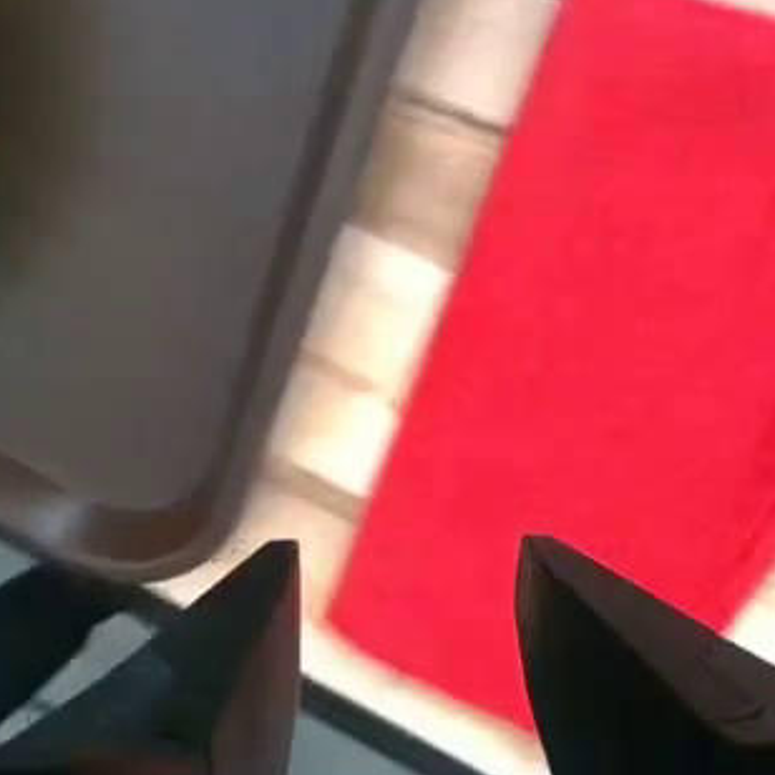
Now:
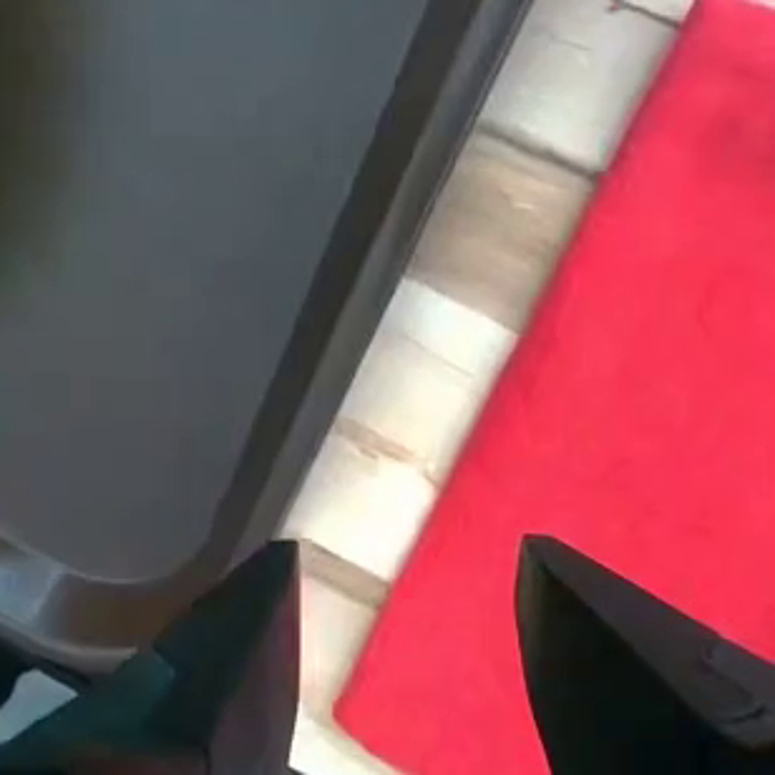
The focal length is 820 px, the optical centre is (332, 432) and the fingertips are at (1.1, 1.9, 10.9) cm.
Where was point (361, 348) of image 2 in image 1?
[308, 308]
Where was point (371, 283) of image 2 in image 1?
[314, 250]
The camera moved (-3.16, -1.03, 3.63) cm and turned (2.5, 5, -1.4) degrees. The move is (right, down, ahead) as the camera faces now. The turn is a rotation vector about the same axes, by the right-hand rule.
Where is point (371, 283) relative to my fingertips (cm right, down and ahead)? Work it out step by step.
Same point in image 1: (314, 250)
Lens distortion: small
Corrected for the turn = (314, 250) rotated by (-2.5, -5, 1.4) degrees = (247, 285)
Shift in x = 247 - 371 = -124 px
Pixels from centre = 247 - 332 = -85 px
Depth = (focal length * move right - pixels from centre * move ahead) / shift = (820 * (-3.16) - (-85) * 3.63) / (-124) = (-2591.2 - (-308.55)) / (-124) = -2282.65 / (-124) = 18.4 cm
Right of the camera = (x - centre x) * depth / focal length = (371 - 332) * 18.4 / 820 = 0.9 cm
Down from the camera = (y - centre y) * depth / focal length = (283 - 432) * 18.4 / 820 = -3.3 cm
Offset = (right, down, depth) - fingertips = (0.9, -3.3, 18.4) - (1.1, 1.9, 10.9) = (-0.2, -5.2, 7.5) cm
If I closed now, would that point be between the fingertips? no
